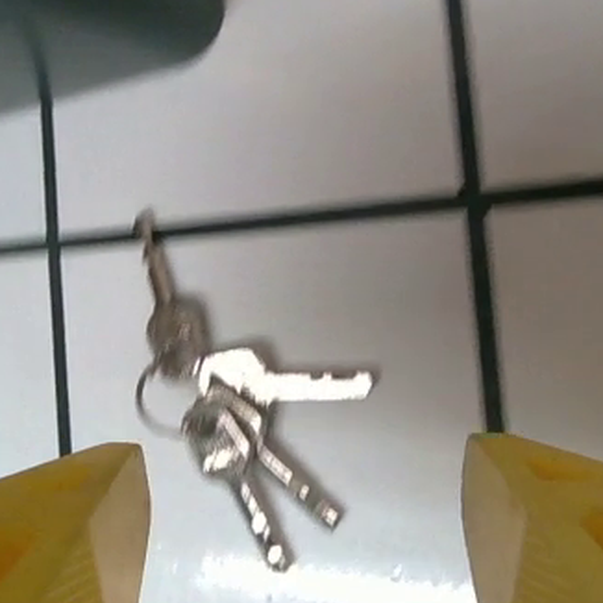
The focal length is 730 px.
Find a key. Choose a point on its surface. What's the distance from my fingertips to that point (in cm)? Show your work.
Where the fingertips would meet: at (302, 478), depth ≈ 9.3 cm
Key: at (222, 450), depth ≈ 15.2 cm
Ahead = object depth - fingertip depth = 15.2 - 9.3 = 5.9 cm
Right of the fingertips ≈ -1.5 cm
Down from the fingertips ≈ 1.6 cm
Straight-line distance = √(ahead² + right² + down²) = √(5.9² + (-1.5)² + 1.6²) = 6.3 cm
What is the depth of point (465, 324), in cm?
13.1
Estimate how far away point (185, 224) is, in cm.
15.8
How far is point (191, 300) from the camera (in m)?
0.157
